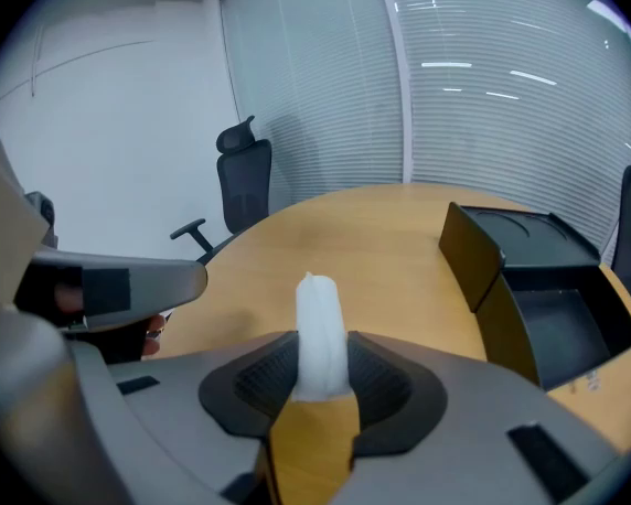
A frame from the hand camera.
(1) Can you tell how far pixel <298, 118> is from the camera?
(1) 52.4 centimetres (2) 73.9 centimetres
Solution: (2) 73.9 centimetres
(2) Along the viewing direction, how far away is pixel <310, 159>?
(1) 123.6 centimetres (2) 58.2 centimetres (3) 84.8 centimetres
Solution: (3) 84.8 centimetres
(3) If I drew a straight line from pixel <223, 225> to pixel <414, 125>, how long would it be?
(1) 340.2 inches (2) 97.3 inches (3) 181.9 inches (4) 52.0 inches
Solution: (4) 52.0 inches
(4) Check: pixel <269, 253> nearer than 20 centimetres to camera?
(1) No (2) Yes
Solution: (1) No
